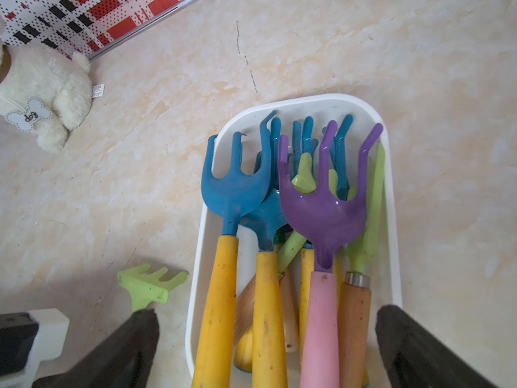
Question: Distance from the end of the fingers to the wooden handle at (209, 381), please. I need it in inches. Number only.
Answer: 4

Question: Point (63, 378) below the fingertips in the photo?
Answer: yes

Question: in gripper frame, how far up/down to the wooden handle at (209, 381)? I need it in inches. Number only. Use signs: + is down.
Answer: 3

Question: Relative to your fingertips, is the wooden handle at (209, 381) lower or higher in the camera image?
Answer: lower

